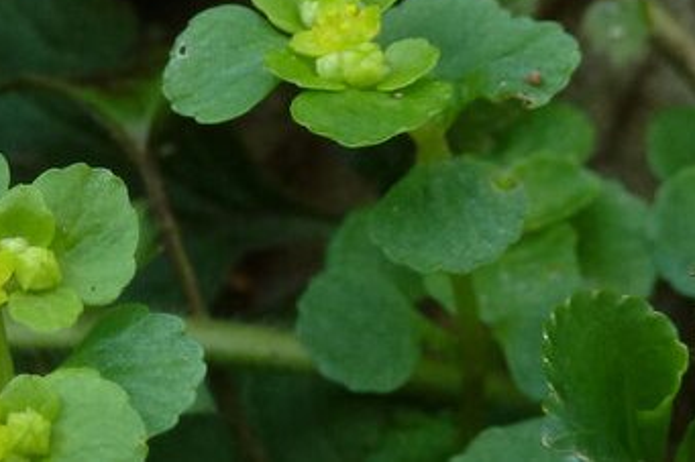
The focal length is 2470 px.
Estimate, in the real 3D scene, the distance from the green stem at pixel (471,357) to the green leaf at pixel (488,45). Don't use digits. Three centimetres.
